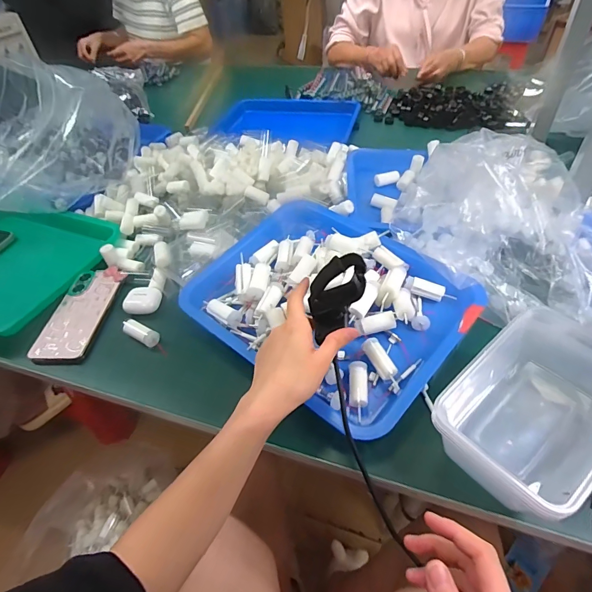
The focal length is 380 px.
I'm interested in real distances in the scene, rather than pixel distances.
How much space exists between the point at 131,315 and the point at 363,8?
48.10 inches

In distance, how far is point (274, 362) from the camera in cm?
35.7

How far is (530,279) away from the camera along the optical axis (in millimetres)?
520

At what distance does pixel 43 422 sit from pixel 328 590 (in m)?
0.858

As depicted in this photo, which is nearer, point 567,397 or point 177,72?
point 567,397

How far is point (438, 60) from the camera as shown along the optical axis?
100.4 centimetres

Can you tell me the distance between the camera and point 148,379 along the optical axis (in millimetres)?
478

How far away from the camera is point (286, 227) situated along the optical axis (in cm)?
58.5

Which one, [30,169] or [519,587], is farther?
[519,587]

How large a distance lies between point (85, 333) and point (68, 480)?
1.117ft

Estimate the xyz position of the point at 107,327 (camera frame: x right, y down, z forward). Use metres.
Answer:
(-0.259, 0.044, 0.524)

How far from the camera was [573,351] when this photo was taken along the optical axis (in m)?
0.389

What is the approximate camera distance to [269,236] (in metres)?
0.581

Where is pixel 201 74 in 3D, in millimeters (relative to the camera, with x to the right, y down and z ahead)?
(-352, -825, 1419)

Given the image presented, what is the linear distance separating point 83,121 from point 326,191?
0.591 m

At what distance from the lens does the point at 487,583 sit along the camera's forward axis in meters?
0.236

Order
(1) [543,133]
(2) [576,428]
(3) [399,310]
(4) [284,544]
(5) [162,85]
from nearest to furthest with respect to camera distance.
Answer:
(2) [576,428] < (3) [399,310] < (4) [284,544] < (1) [543,133] < (5) [162,85]

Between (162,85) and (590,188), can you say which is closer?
(590,188)

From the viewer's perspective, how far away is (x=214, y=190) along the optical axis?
2.147 feet

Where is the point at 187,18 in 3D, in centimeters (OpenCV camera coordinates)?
(-39.5, -101.2, 139.4)

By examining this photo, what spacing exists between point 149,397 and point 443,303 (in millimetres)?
388

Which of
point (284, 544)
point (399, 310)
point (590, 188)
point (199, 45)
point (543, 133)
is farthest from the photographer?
point (199, 45)

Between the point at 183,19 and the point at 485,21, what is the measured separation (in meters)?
1.023
